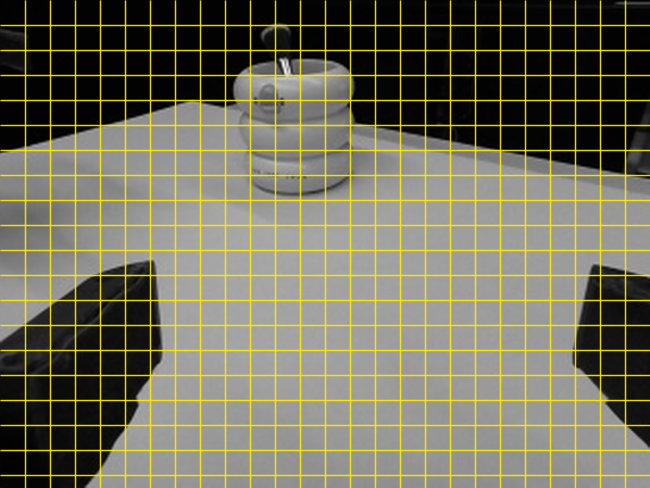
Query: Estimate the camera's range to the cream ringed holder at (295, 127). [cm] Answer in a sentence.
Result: The picture puts the cream ringed holder at (295, 127) at a depth of 35.5 cm.
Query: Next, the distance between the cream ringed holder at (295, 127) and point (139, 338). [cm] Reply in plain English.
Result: Straight-line distance, the cream ringed holder at (295, 127) to point (139, 338): 29.8 cm.
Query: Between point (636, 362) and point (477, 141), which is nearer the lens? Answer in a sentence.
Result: In this photo, of point (477, 141) and point (636, 362), the one closer to the camera is point (636, 362).
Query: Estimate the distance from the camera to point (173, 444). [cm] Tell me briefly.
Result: From the lens, point (173, 444) is about 18.7 cm away.
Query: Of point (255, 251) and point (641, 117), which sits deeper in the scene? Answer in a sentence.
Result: Between point (255, 251) and point (641, 117), the greater distance from the camera belongs to point (641, 117).
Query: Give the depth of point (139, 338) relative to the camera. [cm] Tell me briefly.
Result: From the lens, point (139, 338) is about 7.9 cm away.
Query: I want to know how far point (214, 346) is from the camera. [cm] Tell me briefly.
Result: Point (214, 346) lies at roughly 23.6 cm from the camera.
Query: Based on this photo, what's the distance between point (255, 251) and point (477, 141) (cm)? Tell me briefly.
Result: The distance of point (255, 251) from point (477, 141) is about 161.9 cm.
